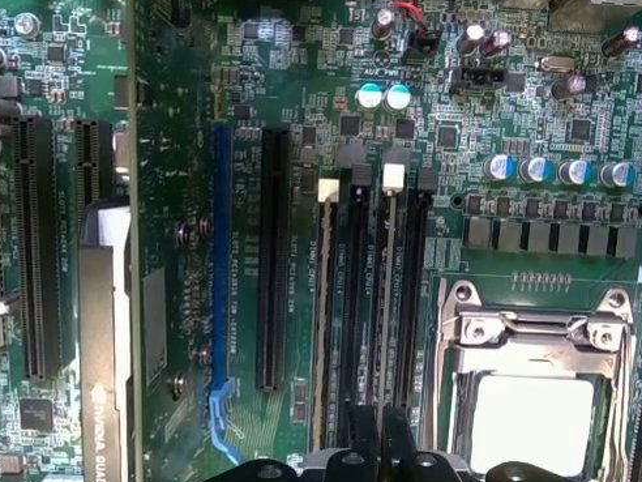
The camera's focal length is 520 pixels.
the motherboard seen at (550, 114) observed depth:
174 millimeters.
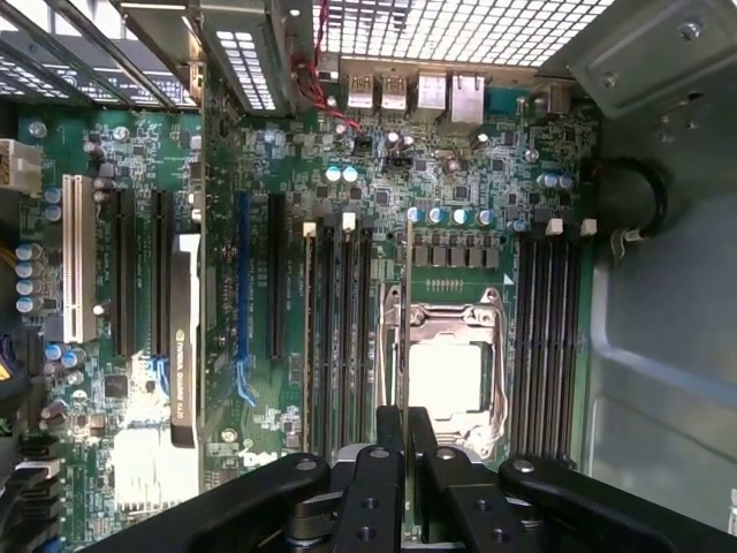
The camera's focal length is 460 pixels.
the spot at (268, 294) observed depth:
251 millimeters.
